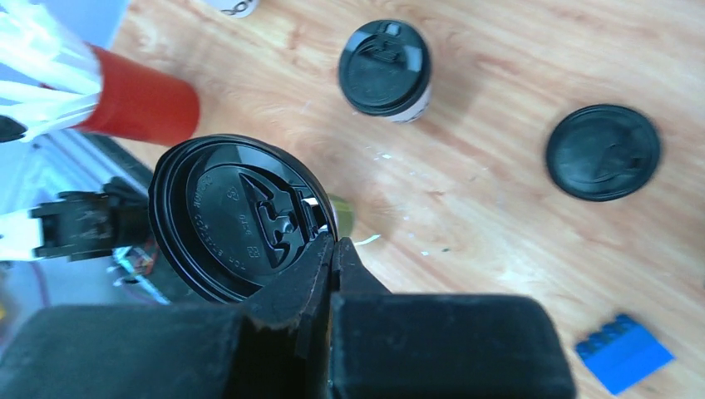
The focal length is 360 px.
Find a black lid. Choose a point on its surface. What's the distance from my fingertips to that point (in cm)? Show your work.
Where the fingertips would meet: pixel (334, 240), depth ≈ 14.9 cm
Black lid: pixel (603, 150), depth ≈ 34.1 cm
Forward = object depth - fingertip depth = 34.1 - 14.9 = 19.2 cm
Right of the fingertips ≈ 25.1 cm
Down from the fingertips ≈ -6.4 cm
Distance = √(forward² + right² + down²) = √(19.2² + 25.1² + (-6.4)²) = 32.2 cm
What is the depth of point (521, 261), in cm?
39.0
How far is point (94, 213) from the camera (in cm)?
44.6
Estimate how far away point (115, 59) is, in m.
0.422
